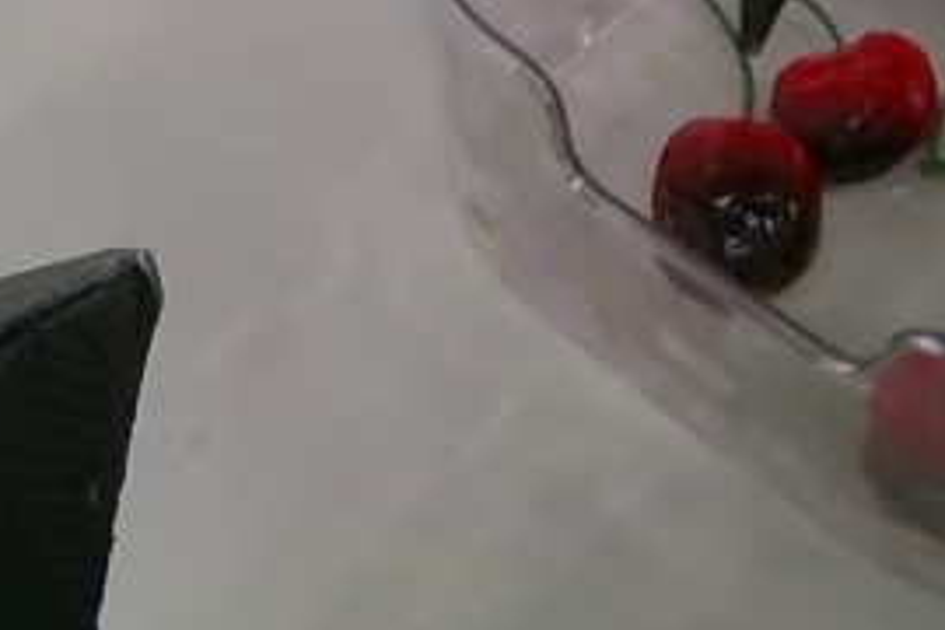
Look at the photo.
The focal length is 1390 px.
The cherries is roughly 3 cm across.
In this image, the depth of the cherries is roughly 25 cm.
